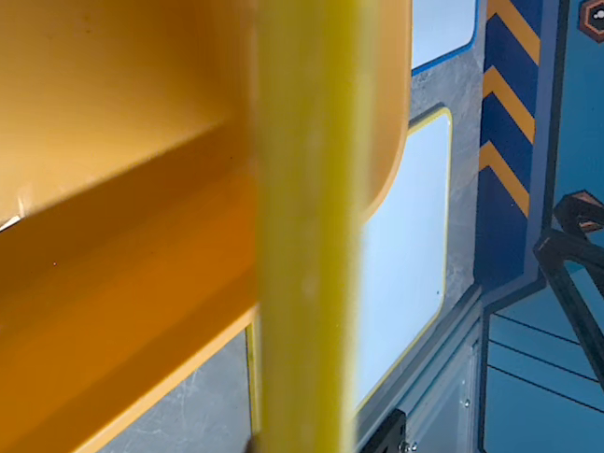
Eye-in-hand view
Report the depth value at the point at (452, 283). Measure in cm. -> 70.4 cm
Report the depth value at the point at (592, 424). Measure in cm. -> 77.6 cm
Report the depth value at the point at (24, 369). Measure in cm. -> 23.3 cm
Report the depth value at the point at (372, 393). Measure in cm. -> 57.7 cm
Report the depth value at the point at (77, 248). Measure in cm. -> 27.2 cm
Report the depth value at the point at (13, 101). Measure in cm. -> 23.1 cm
